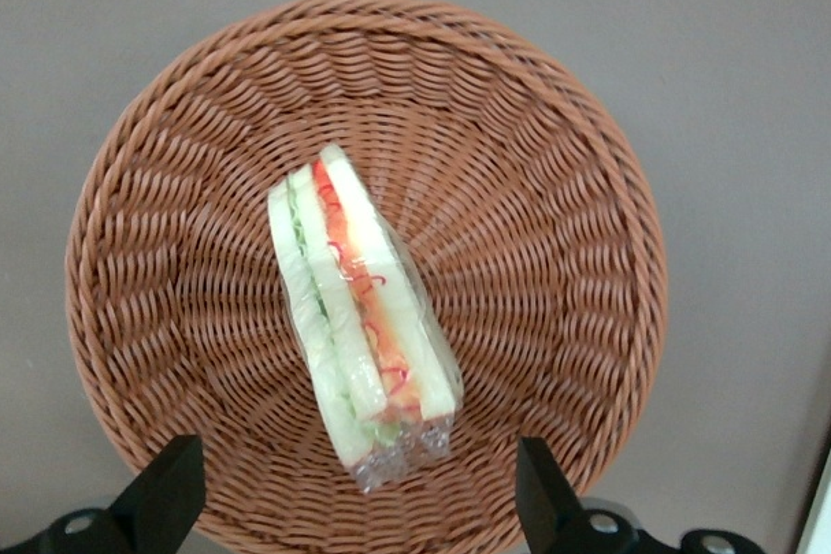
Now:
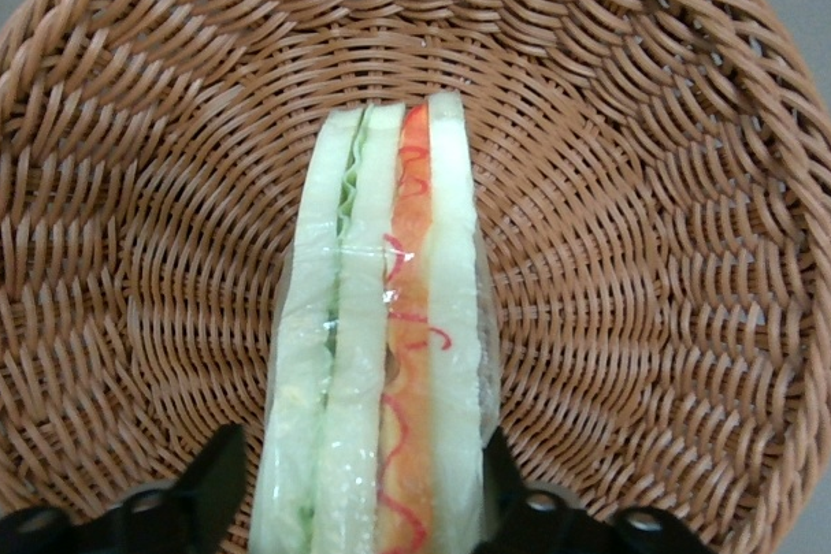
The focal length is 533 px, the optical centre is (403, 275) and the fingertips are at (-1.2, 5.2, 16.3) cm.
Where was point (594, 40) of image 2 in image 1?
[472, 94]
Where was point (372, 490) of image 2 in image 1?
[374, 369]
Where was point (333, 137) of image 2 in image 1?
[276, 204]
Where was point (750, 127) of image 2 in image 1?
[573, 135]
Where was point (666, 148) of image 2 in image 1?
[532, 156]
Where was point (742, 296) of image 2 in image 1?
[596, 238]
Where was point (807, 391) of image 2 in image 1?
[640, 296]
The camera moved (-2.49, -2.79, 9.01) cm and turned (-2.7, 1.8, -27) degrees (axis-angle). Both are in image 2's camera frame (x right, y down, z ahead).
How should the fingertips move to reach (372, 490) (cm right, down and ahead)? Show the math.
Match in image 1: (374, 369)
Lens distortion: small
Corrected for the turn = (374, 369) rotated by (2.7, -1.8, 27) degrees = (324, 317)
Shift in y = 317 − 490 = -173 px
Pixels from centre = 317 − 275 = 42 px
Depth = (focal length × move down − pixels from centre × move ahead) ÷ shift = (533 × (-2.79) − 42 × 9.01) ÷ (-173) = (-1487.07 − 378.42) ÷ (-173) = -1865.49 ÷ (-173) = 10.8 cm
Right of the camera = (x − centre x) × depth ÷ focal length = (372 − 403) × 10.8 ÷ 533 = -0.6 cm
Down from the camera = (y − centre y) × depth ÷ focal length = (490 − 275) × 10.8 ÷ 533 = 4.4 cm
Offset = (right, down, depth) − fingertips = (-0.6, 4.4, 10.8) − (-1.2, 5.2, 16.3) = (0.6, -0.8, -5.5) cm
Is that point where the fingertips would close? no
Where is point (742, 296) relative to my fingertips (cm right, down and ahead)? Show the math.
Match in image 1: (596, 238)
Lens distortion: small
Corrected for the turn = (596, 238) rotated by (2.7, -1.8, 27) degrees = (579, 301)
Shift in x = 579 − 742 = -163 px
Pixels from centre = 579 − 403 = 176 px
Depth = (focal length × move right − pixels from centre × move ahead) ÷ shift = (533 × (-2.49) − 176 × 9.01) ÷ (-163) = (-1327.17 − 1585.76) ÷ (-163) = -2912.93 ÷ (-163) = 17.9 cm
Right of the camera = (x − centre x) × depth ÷ focal length = (742 − 403) × 17.9 ÷ 533 = 11.4 cm
Down from the camera = (y − centre y) × depth ÷ focal length = (296 − 275) × 17.9 ÷ 533 = 0.7 cm
Offset = (right, down, depth) − fingertips = (11.4, 0.7, 17.9) − (-1.2, 5.2, 16.3) = (12.6, -4.5, 1.6) cm
Is that point where the fingertips would close? no
